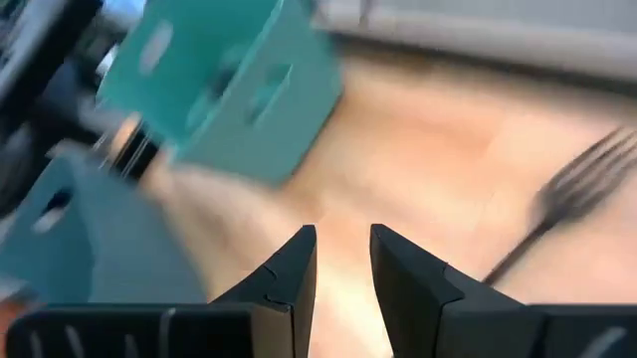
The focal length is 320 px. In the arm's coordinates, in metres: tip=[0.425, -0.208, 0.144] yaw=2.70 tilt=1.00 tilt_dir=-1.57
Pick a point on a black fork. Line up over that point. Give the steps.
Black fork: at (593, 174)
Going straight down, the gripper lands at: (452, 294)
Error right in the picture: about 0.094 m
Error up in the picture: about 0.059 m
Picture right, in the arm's axes = (cos(yaw), sin(yaw)) = (cos(2.70), sin(2.70)) = (-0.904, 0.427)
Picture up, in the arm's axes = (-sin(yaw), cos(yaw)) = (-0.427, -0.904)
Move = error right * picture right + error up * picture up = 0.094 * (-0.904, 0.427) + 0.059 * (-0.427, -0.904) = (-0.110, -0.013) m
New position = tip + move = (0.425, -0.208) + (-0.110, -0.013) = (0.315, -0.221) m
Distance to move = sqrt((-0.110)^2 + (-0.013)^2) = 0.111 m
Lined up before moving (within 0.02 m)? 0.111 >= 0.02, so no
